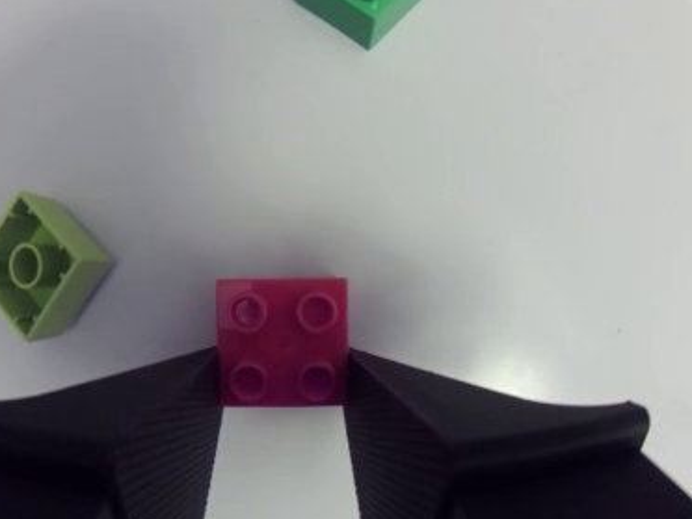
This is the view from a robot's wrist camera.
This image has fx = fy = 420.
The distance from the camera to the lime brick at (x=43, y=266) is 96mm.
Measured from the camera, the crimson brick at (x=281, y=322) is 96mm away.
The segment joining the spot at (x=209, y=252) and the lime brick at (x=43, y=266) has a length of 49mm.
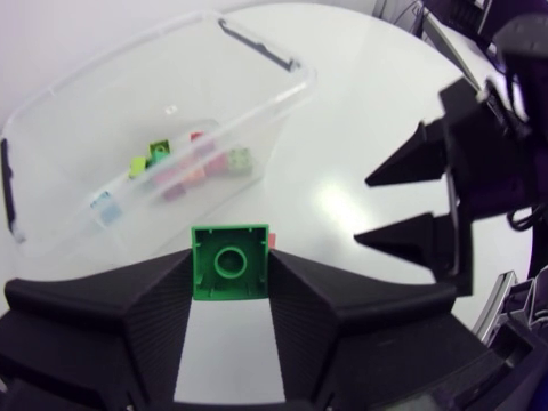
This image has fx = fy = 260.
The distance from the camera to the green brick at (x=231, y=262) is 111mm.
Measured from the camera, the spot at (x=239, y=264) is 110mm away.
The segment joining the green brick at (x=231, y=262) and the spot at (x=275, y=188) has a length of 245mm.
